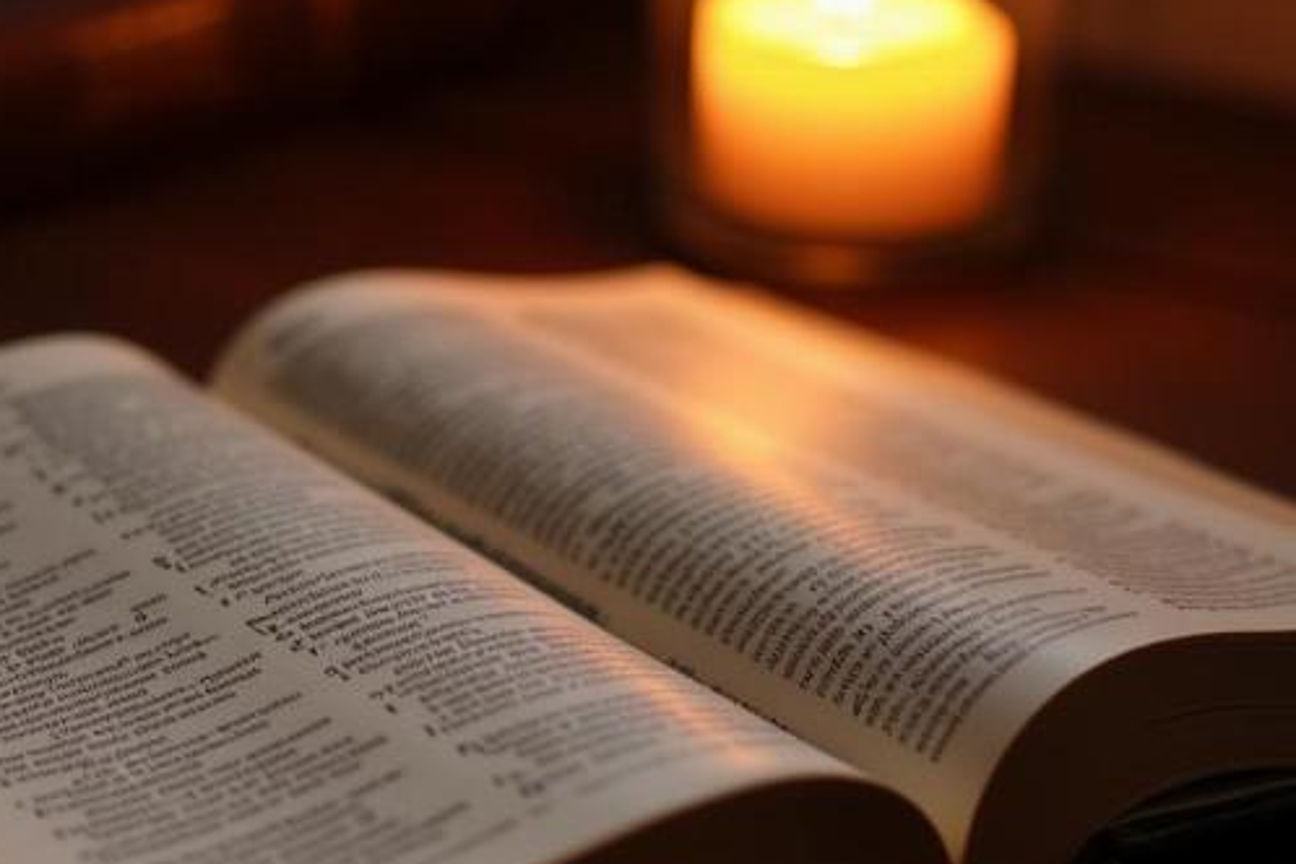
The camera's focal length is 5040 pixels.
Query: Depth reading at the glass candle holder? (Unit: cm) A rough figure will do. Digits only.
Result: 96
